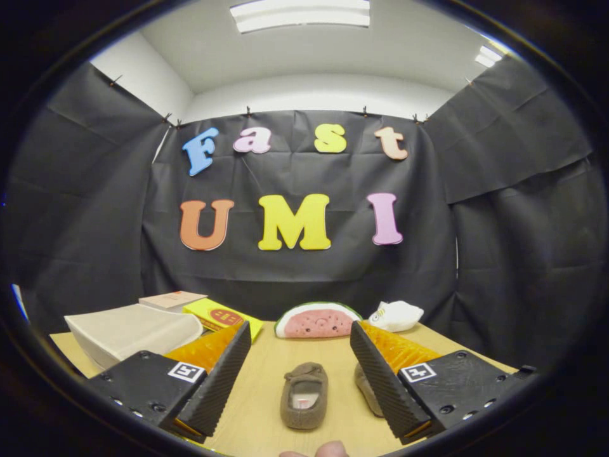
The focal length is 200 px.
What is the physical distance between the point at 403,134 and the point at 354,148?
37.9cm

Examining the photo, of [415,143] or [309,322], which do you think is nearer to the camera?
[309,322]

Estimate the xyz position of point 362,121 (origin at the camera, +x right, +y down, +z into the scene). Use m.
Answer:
(0.377, -0.809, 1.131)

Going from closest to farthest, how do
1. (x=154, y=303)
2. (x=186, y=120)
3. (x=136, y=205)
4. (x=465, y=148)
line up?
1. (x=154, y=303)
2. (x=465, y=148)
3. (x=136, y=205)
4. (x=186, y=120)

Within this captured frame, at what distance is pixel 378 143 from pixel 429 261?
83.1 cm

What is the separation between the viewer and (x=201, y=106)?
139.7cm

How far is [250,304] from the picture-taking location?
918 millimetres

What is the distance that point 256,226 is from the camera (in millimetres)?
1018

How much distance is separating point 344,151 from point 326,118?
12.65 inches

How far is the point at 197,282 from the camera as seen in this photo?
0.935 meters

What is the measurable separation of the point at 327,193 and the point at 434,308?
3.013 feet

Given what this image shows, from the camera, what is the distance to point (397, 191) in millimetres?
1011

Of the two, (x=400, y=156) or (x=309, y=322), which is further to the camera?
(x=400, y=156)

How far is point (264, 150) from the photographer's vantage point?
1.093 m

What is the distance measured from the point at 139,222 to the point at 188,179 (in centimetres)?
44.2

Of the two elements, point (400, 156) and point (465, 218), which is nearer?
point (465, 218)

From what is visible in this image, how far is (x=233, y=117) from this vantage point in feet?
3.801

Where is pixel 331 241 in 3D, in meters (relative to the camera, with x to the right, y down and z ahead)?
(0.132, 0.073, 1.000)

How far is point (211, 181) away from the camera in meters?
1.073

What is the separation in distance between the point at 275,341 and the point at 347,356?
24.6 centimetres

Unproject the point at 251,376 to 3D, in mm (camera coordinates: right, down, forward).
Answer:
(-129, 401, 347)

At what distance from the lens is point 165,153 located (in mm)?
1053

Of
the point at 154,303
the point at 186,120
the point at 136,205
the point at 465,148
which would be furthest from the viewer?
the point at 186,120
